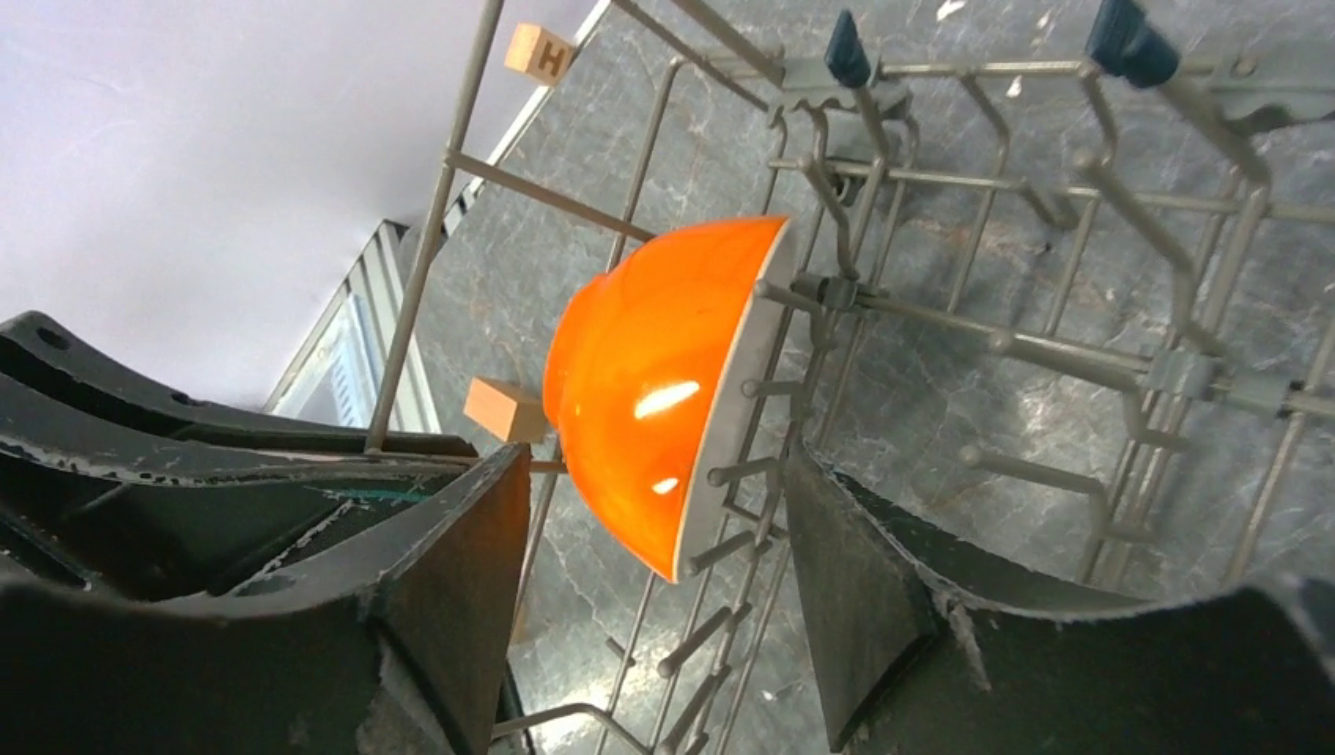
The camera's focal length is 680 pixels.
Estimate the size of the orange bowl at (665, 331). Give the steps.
Real size ≈ 8.5 cm
Edges: (608, 527), (697, 225)
Size in pixels = sqrt((697 - 608)^2 + (527 - 225)^2) = 315 px
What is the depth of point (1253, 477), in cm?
19.2
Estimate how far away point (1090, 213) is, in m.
0.22
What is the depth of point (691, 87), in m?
0.36
